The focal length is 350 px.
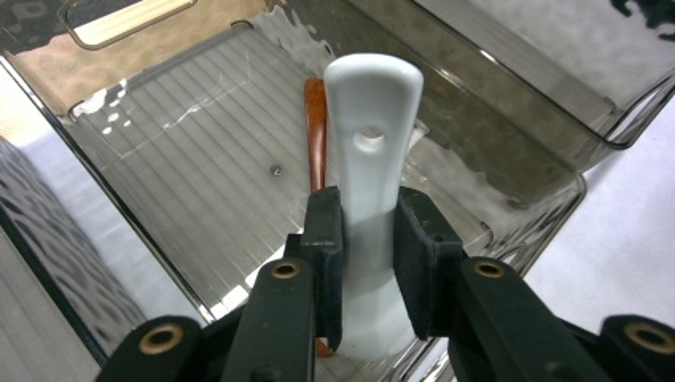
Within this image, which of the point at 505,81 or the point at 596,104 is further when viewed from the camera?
the point at 596,104

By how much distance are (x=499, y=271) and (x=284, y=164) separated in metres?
0.175

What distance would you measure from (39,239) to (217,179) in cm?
9.9

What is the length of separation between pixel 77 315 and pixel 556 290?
0.792 ft

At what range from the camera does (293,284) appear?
66 mm

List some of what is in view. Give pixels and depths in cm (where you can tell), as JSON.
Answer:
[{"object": "white ceramic spoon", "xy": [370, 136]}, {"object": "red-brown spoon", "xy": [316, 132], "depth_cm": 23.0}]

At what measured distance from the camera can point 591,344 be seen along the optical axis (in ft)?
0.197

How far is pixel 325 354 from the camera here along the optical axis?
0.582 ft

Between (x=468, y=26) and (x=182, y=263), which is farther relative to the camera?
(x=468, y=26)

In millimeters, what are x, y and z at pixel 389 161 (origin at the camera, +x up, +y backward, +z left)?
(8, -92, -14)

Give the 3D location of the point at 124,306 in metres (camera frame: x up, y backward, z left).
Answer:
(-0.055, -0.164, 0.101)

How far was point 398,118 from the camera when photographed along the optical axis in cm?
8.9

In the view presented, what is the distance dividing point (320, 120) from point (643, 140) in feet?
0.849

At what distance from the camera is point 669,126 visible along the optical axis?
0.283 metres

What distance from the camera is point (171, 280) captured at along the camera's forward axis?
0.188 metres

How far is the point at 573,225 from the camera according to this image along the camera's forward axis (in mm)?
232

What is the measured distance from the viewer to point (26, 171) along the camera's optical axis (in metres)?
0.189

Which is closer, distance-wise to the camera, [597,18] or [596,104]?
[597,18]
